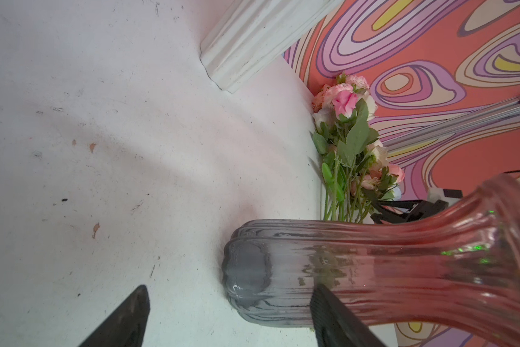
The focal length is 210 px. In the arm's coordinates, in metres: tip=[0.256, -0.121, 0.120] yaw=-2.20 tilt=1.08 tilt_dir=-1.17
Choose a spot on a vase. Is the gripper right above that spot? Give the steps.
Vase: pixel (435, 269)
Going straight down, the gripper lands at: (135, 287)
Error right in the image: about 0.098 m
Error up in the image: about 0.010 m
Image right, in the arm's axes = (cos(yaw), sin(yaw)) = (cos(-2.20), sin(-2.20)) = (-0.589, -0.808)
Image up, in the arm's axes = (-sin(yaw), cos(yaw)) = (0.808, -0.589)
Move = error right * image right + error up * image up = 0.098 * (-0.589, -0.808) + 0.010 * (0.808, -0.589) = (-0.050, -0.085) m
New position = tip + move = (0.256, -0.121) + (-0.050, -0.085) = (0.206, -0.206) m
Distance to move = sqrt((-0.050)^2 + (-0.085)^2) = 0.099 m
Lined up (within 0.02 m)? 0.099 >= 0.02, so no
